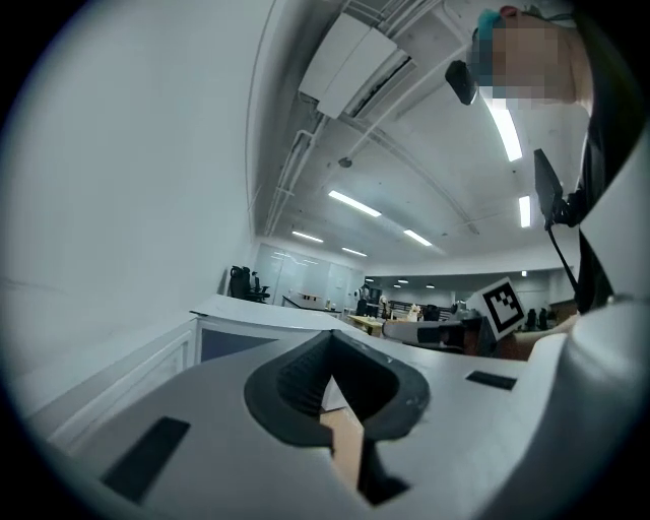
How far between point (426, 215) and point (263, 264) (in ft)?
16.809

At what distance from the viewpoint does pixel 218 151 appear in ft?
2.240

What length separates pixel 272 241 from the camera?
5158mm

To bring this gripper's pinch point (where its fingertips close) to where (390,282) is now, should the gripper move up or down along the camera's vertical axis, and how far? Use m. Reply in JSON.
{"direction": "down", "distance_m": 0.899}

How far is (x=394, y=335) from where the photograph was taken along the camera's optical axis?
0.193 meters

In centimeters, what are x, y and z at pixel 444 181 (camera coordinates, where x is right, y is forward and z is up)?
(219.8, 227.6, 143.4)

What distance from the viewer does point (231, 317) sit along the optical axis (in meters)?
0.290

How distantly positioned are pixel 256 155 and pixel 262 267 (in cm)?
393.5

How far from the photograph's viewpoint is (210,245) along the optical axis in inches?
44.89

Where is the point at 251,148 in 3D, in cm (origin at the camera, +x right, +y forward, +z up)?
(-72.5, 122.0, 106.2)

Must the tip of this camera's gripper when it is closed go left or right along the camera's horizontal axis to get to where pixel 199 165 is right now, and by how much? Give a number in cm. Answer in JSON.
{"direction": "left", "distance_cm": 62.4}

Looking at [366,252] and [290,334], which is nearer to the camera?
[290,334]

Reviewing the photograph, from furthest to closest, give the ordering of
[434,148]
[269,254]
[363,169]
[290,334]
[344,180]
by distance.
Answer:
1. [269,254]
2. [344,180]
3. [363,169]
4. [434,148]
5. [290,334]

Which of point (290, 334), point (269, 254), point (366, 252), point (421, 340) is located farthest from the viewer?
point (366, 252)

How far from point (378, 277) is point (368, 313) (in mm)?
1448

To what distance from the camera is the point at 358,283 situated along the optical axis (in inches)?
219.63

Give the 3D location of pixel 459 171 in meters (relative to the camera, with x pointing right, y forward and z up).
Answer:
(2.299, 1.944, 1.504)

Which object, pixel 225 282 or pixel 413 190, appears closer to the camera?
pixel 225 282

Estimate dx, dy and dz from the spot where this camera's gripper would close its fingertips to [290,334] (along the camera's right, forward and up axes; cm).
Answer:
(-9.2, 22.9, -12.9)

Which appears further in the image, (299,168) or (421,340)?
(299,168)

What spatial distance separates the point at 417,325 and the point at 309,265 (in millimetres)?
5221

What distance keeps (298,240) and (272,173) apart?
2765mm

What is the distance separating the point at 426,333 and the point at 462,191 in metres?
3.663

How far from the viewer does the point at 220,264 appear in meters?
1.622

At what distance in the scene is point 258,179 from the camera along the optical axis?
7.092 feet

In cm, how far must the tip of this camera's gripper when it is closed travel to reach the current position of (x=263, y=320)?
29.7

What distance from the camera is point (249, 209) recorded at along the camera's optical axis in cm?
236.8
